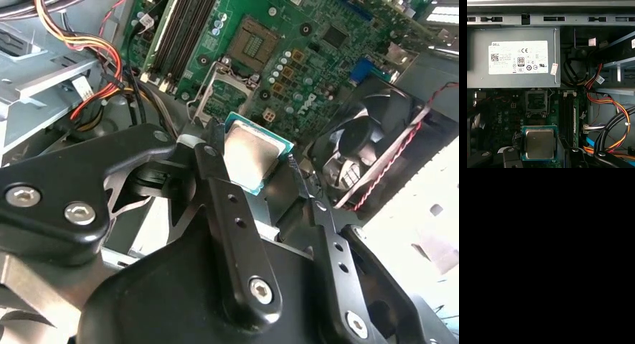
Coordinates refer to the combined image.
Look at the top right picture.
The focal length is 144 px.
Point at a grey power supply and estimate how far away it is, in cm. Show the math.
Position in the image: (510, 57)
Edges: (467, 57), (559, 56)
Apparent size = √((559 - 467)² + (57 - 56)²) = 92 px
Physical size ≈ 12.1 cm
Depth = focal length · physical size / apparent size = 144 · 12.1 / 92 = 18.9 cm
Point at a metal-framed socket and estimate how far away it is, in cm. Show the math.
Position in the image: (535, 102)
Edges: (525, 102), (546, 102)
Apparent size = 546 - 525 = 21 px
Physical size ≈ 4.8 cm
Depth = focal length · physical size / apparent size = 144 · 4.8 / 21 = 32.9 cm
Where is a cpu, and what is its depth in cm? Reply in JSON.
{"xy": [540, 142], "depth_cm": 15.0}
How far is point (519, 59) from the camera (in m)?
0.188
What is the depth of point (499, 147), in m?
0.326
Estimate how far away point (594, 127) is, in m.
0.288
